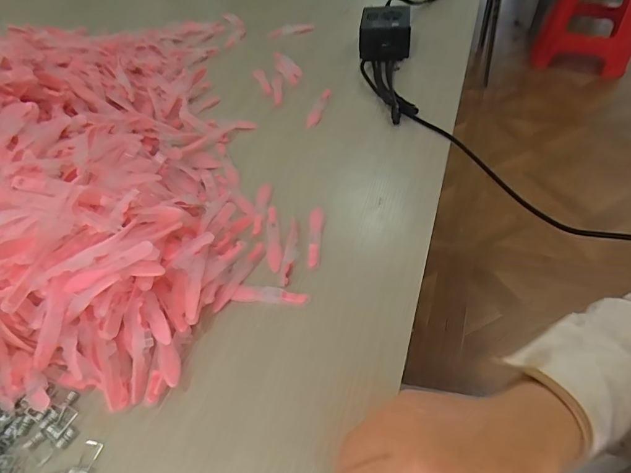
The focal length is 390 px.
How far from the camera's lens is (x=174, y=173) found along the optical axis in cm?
45.2

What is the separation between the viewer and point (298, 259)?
37.1 centimetres

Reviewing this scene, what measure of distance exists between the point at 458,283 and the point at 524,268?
24.4 centimetres

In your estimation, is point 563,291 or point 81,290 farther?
point 563,291

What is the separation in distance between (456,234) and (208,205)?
1.011m

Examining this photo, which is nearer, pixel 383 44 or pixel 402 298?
pixel 402 298

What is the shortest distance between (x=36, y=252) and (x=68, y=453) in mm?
149

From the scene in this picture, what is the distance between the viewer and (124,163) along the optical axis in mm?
403

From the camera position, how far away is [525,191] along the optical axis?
1.398 metres

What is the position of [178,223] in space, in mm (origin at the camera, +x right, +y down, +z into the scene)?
(-116, -11, 332)

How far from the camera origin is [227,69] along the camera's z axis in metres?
0.663

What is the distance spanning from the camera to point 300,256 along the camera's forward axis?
373 millimetres

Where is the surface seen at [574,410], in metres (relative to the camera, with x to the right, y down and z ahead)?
(0.159, 0.107, 0.241)

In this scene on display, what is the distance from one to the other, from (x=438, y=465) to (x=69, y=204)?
31.5cm

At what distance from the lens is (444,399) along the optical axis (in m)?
0.245

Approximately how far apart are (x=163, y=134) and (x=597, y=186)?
1.398 metres

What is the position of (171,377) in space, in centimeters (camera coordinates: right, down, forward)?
(-11.0, 10.8, 30.0)

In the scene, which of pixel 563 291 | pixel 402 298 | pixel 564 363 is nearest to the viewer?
pixel 564 363

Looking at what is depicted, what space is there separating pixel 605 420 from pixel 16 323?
443 millimetres

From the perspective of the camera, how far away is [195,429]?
30.1cm

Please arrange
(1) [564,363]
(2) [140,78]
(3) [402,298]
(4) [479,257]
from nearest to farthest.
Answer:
(1) [564,363] < (3) [402,298] < (2) [140,78] < (4) [479,257]

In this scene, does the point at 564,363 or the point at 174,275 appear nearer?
the point at 564,363

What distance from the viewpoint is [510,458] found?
0.698 ft
